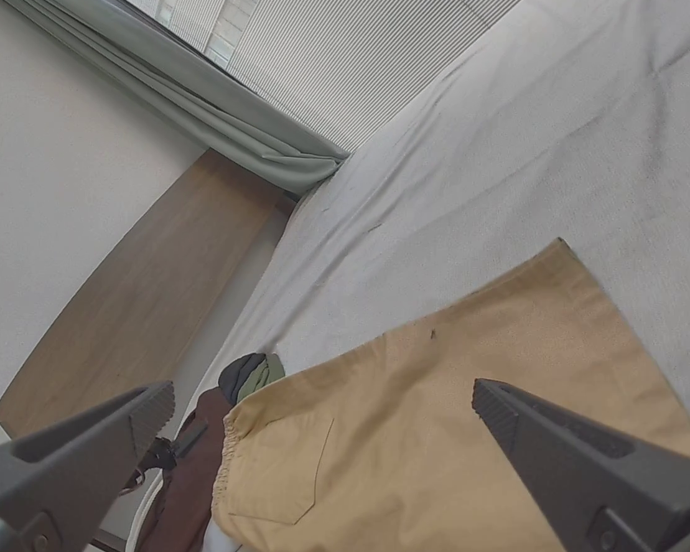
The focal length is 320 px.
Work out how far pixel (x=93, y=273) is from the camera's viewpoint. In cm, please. Looks like 85.9 cm.
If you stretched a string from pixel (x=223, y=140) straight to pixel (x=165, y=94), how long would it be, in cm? It's about 30.7 cm.
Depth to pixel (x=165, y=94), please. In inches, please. The depth is 39.8 in.
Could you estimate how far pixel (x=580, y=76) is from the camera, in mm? The depth is 300 mm.
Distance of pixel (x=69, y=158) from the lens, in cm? 88.7 cm.
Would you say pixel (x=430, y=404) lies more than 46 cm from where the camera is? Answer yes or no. No.
